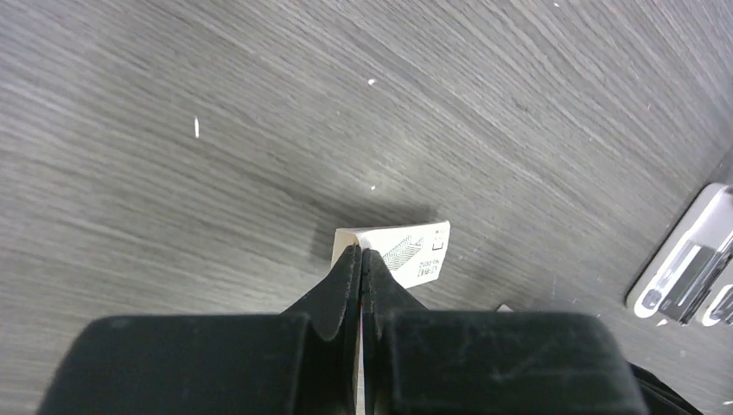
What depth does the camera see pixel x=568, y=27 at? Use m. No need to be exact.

Approx. 0.17 m

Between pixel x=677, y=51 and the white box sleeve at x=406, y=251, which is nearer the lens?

The white box sleeve at x=406, y=251

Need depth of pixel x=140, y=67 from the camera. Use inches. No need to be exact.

Approx. 5 in

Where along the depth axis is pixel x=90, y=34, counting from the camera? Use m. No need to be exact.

Approx. 0.12 m

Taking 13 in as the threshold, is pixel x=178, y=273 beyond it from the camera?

Nope

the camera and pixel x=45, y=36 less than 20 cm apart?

Yep

